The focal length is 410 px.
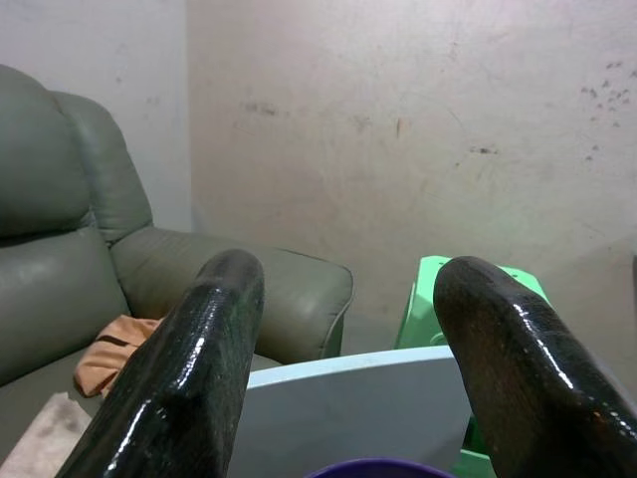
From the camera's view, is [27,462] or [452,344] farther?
[27,462]

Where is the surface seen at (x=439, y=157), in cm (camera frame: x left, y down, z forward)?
(-29.7, -21.2, 100.8)

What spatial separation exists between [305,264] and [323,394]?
1.485 feet

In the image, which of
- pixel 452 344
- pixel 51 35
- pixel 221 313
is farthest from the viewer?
pixel 51 35

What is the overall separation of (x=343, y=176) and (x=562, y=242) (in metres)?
0.580

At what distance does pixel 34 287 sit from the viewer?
0.802m

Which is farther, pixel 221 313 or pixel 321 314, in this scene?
pixel 321 314

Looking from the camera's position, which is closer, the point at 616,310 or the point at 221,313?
the point at 221,313

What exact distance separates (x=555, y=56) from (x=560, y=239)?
0.404 m

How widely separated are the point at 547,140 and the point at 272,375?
2.652 feet

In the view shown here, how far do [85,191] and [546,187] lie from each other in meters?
1.049

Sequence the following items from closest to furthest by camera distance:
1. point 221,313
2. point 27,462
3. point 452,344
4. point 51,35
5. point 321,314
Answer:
point 221,313, point 452,344, point 27,462, point 321,314, point 51,35

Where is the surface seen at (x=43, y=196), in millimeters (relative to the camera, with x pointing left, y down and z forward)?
(576, -94, 818)

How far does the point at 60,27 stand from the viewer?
99.6cm

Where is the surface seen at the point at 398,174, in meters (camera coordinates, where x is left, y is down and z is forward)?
(-0.205, -0.179, 1.072)

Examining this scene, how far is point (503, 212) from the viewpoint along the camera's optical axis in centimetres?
96.6

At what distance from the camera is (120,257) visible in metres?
0.926

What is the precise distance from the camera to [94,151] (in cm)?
93.1

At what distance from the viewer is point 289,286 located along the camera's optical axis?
2.775ft

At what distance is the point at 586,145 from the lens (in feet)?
2.828

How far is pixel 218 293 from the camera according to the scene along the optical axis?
73 millimetres

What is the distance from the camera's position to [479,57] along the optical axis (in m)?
0.912

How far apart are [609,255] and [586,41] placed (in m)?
0.462
